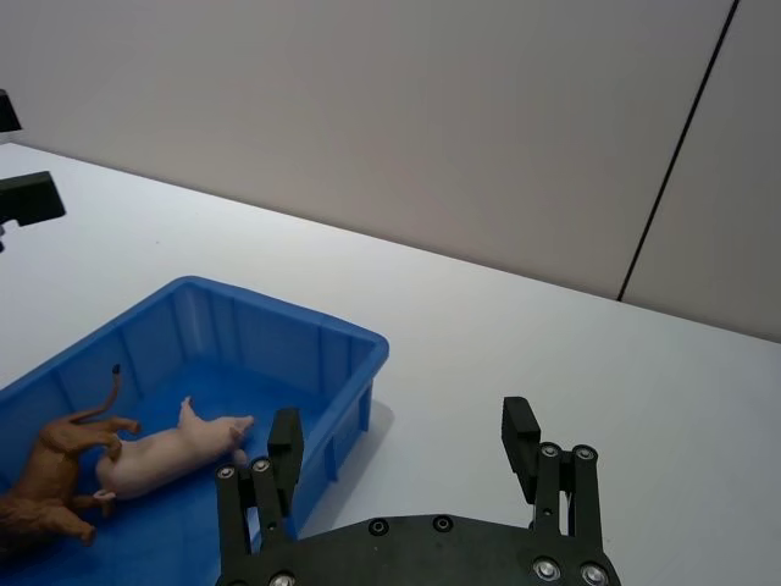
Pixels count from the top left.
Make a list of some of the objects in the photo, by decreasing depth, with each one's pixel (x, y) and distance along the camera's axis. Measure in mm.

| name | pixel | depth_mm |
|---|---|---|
| blue plastic bin | [236, 350] | 384 |
| pink pig figurine | [144, 465] | 283 |
| brown lion figurine | [42, 506] | 252 |

